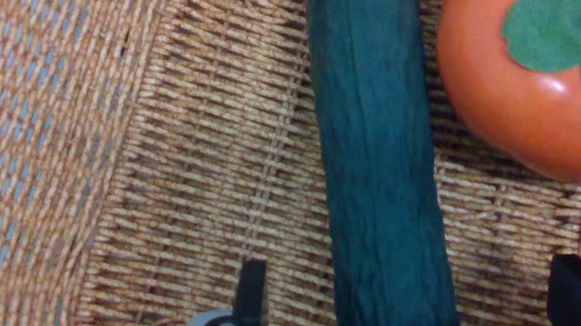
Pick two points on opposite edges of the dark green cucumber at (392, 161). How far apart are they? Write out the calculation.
Actual span ≈ 3.4 cm
Edge pixels: (324, 168), (434, 157)
Span in pixels = √((434 − 324)² + (168 − 157)²) = 111 px
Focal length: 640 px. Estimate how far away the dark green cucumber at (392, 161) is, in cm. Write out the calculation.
Depth = focal length × actual span ÷ span in pixels = 640 × 3.4 ÷ 111 = 19.6 cm
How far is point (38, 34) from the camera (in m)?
0.234
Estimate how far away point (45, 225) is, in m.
0.241
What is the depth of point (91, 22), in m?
0.246
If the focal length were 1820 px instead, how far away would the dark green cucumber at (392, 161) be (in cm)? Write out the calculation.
Depth = focal length × actual span ÷ span in pixels = 1820 × 3.4 ÷ 111 = 55.7 cm
